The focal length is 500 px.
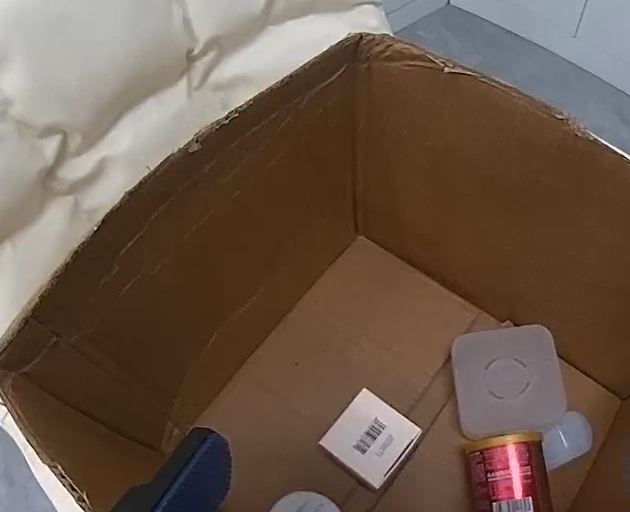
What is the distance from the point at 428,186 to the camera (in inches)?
13.68

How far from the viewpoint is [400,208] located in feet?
1.28

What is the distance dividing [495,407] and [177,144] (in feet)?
1.12

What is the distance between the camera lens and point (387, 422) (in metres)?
0.32

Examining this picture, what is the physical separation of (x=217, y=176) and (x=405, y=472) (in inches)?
9.70

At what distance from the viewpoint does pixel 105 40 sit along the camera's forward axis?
1.141ft

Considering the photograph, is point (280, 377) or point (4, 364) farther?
point (280, 377)

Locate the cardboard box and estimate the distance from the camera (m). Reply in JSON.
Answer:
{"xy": [238, 201], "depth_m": 0.303}

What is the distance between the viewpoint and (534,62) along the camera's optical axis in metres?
1.22

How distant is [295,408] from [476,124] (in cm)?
25.0

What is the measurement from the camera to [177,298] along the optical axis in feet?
1.00

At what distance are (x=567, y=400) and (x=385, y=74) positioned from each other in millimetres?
264

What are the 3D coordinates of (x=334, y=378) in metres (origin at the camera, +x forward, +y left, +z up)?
(0.392, -0.014, -0.098)

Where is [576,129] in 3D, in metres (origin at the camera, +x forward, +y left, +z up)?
(0.230, -0.133, 0.070)

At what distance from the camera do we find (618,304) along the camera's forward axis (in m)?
0.28

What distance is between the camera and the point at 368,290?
1.417ft

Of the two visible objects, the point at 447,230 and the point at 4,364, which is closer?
the point at 4,364

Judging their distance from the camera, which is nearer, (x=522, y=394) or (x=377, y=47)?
(x=377, y=47)
